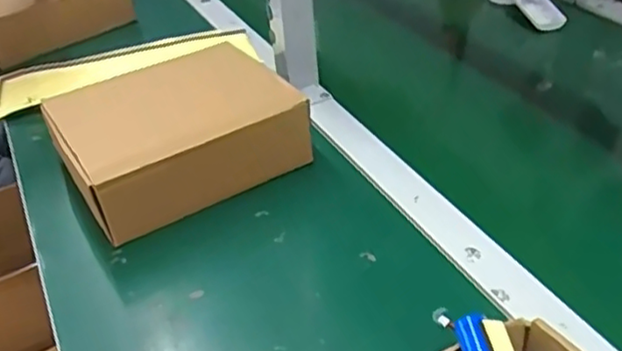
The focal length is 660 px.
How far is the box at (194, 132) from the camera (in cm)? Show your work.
Opposite edges: (71, 178), (294, 87)
Physical span: about 23.9 cm
Span in the image = sqrt((294 - 71)^2 + (178 - 87)^2) = 241 px
Distance = focal length * physical span / span in the image = 660 * 23.9 / 241 = 65.5 cm
